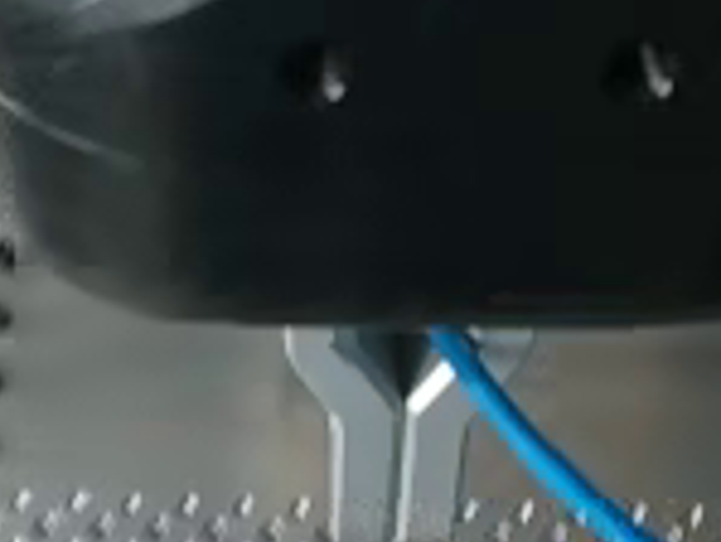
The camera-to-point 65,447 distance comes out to fifty-three centimetres.
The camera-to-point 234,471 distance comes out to fifty-three centimetres.
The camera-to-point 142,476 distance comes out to fifty-two centimetres.
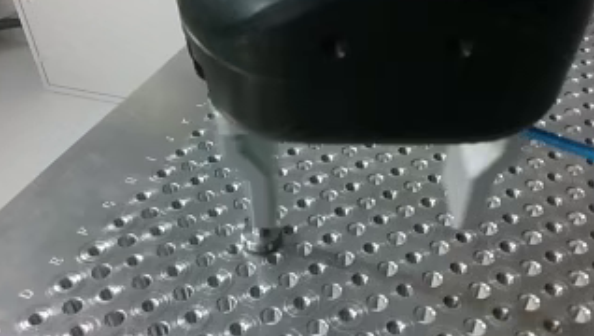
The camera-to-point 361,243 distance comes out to twenty-six centimetres.
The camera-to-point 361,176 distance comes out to thirty centimetres.
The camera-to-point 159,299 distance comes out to twenty-four centimetres.
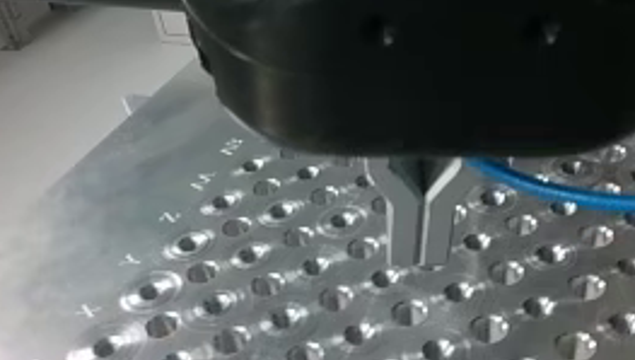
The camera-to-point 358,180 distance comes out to twenty-three centimetres.
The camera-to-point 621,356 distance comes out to sixteen centimetres.
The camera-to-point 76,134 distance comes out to one hundred sixty-eight centimetres.
